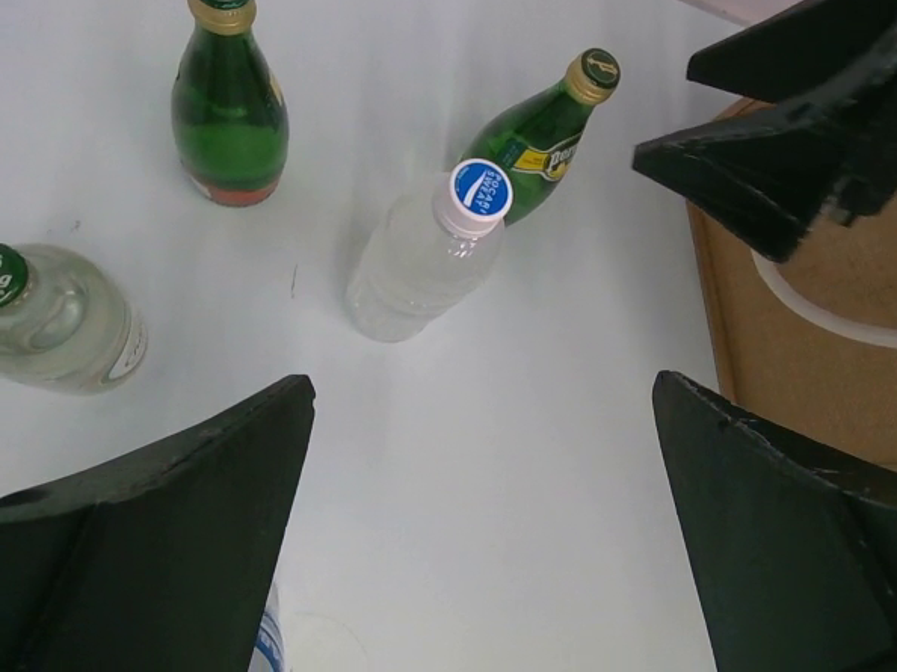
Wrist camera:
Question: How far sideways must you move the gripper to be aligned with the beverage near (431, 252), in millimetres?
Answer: Left by 25 mm

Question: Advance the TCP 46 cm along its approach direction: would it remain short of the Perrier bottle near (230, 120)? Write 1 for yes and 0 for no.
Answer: 0

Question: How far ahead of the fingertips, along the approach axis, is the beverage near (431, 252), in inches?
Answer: 4.8 in

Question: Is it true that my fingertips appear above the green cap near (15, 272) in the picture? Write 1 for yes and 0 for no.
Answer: 0

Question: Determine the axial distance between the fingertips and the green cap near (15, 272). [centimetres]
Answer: 7.0 cm

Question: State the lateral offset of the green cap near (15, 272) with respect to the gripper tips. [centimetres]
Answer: Left by 17.5 cm

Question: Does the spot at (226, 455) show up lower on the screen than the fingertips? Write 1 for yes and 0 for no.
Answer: 1

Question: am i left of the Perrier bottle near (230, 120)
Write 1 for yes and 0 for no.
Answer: 0

